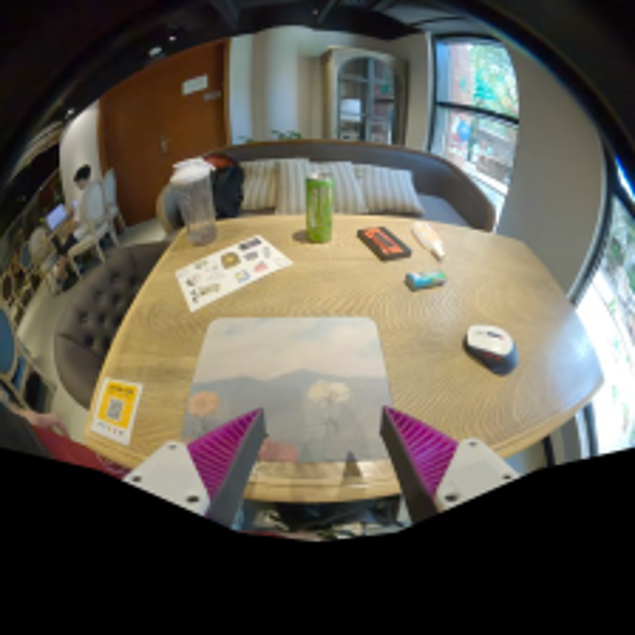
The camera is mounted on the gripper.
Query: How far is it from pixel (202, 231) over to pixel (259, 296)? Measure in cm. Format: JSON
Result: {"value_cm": 26.0}
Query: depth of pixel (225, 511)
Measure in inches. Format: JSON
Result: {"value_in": 2.7}
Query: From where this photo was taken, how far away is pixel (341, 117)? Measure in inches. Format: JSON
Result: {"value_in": 73.8}
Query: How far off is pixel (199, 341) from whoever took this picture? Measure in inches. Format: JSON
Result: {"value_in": 13.7}
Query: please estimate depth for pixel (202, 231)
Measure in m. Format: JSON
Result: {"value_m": 0.516}
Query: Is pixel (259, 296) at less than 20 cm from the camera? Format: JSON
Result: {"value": false}
